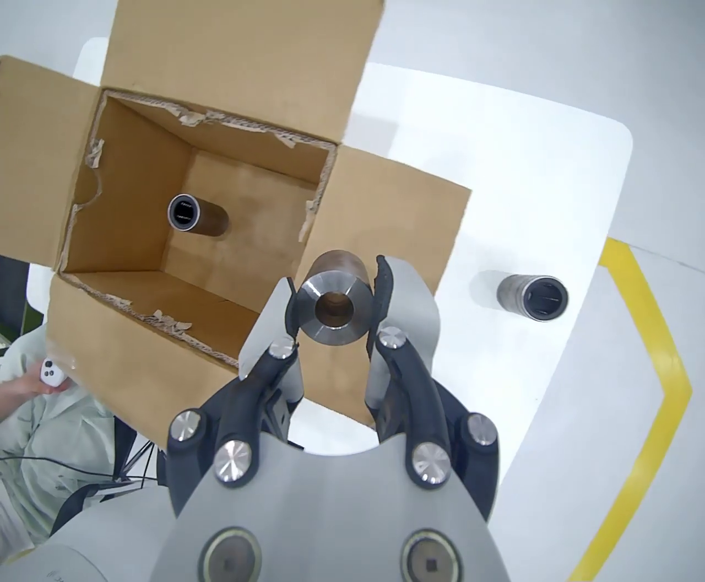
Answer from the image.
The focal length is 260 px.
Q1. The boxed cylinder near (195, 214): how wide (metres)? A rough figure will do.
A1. Approx. 0.05 m

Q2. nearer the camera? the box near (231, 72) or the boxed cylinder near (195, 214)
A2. The box

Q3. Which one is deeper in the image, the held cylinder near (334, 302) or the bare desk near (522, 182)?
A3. The bare desk

